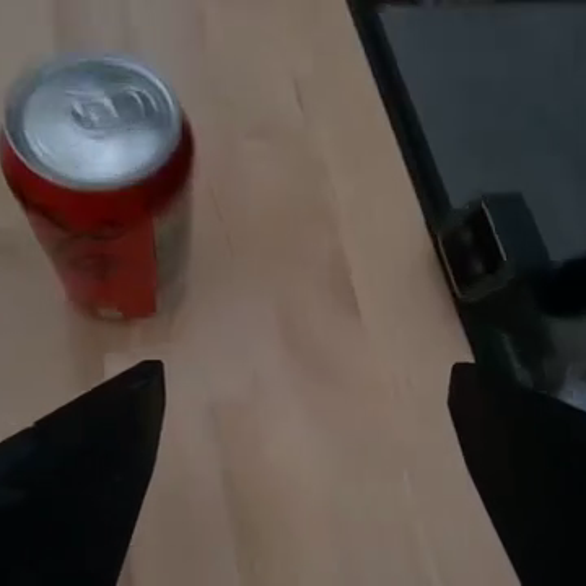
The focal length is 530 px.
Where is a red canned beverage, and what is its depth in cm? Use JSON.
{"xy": [95, 137], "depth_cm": 16.6}
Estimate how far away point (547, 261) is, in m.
0.254
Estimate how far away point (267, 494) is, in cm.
25.0
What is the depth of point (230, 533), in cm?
24.2
